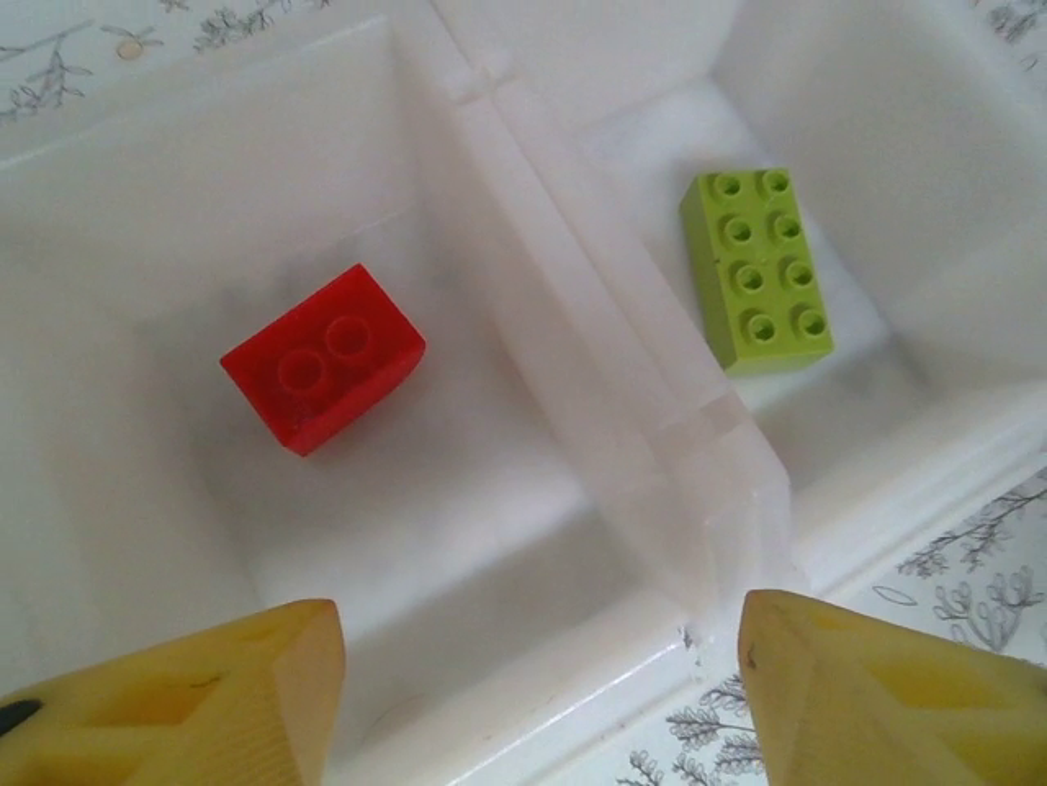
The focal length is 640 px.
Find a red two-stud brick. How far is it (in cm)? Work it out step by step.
Position in the image: (324, 356)
Endpoints: (258, 411), (397, 308)
Size in pixels = sqrt((397 - 258)^2 + (411 - 308)^2) = 173 px
Real size ≈ 4.7 cm
Depth = focal length * real size / size in pixels = 640 * 4.7 / 173 = 17.4 cm
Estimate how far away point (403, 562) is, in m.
0.187
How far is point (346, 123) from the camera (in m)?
0.165
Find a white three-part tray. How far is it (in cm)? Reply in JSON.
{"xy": [557, 344], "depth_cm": 14.7}
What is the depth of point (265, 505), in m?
0.188
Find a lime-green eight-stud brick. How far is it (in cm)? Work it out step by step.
Position in the image: (756, 267)
Endpoints: (694, 284), (812, 257)
Size in pixels = sqrt((812 - 694)^2 + (284 - 257)^2) = 121 px
Real size ≈ 3.7 cm
Depth = focal length * real size / size in pixels = 640 * 3.7 / 121 = 19.6 cm
